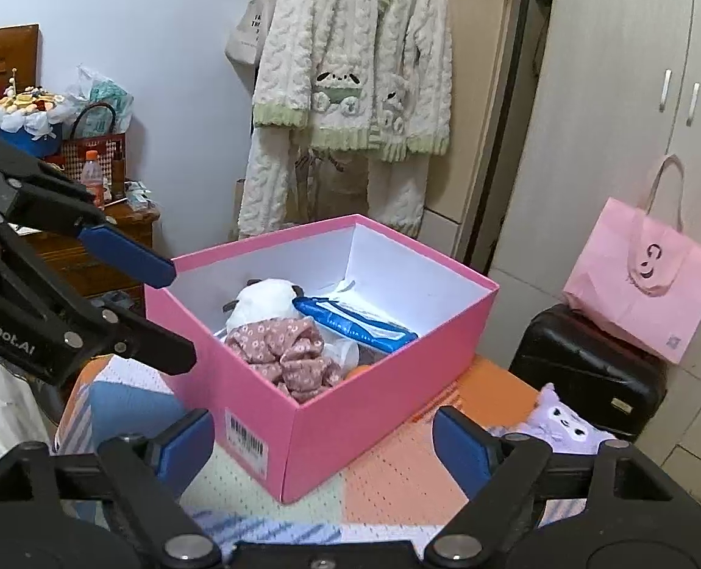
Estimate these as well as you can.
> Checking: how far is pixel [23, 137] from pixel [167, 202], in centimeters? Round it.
approximately 65cm
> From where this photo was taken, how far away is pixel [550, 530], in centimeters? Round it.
approximately 5cm
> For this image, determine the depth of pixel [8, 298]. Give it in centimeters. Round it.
approximately 12cm
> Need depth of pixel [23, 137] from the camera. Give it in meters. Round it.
approximately 0.92m
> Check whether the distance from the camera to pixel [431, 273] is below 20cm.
no
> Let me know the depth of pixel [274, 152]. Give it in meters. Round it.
approximately 1.07m
